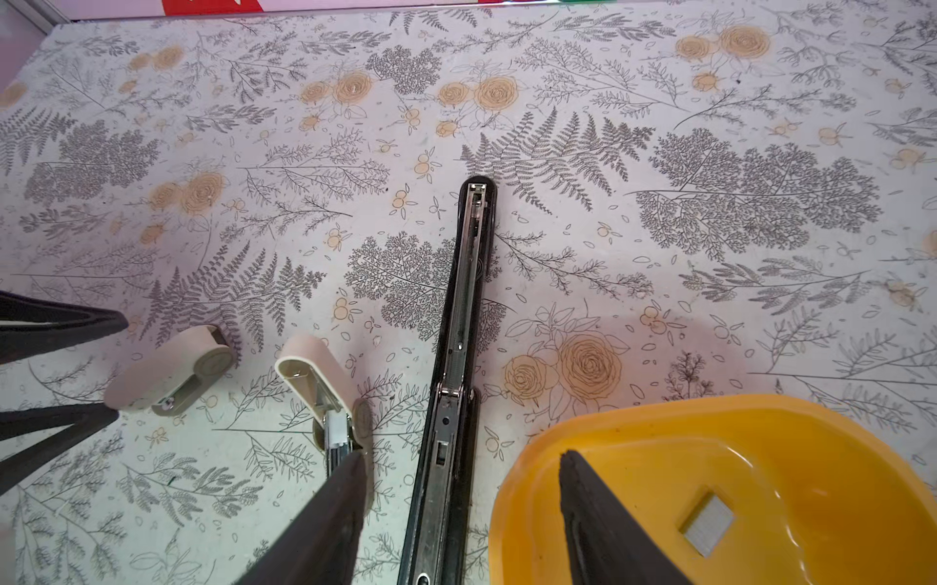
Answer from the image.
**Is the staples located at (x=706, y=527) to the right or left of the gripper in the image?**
right

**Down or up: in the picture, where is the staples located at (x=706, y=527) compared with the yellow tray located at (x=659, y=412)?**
down

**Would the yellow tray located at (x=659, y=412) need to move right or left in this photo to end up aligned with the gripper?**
left

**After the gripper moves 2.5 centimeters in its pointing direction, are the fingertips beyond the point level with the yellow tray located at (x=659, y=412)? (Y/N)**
N.

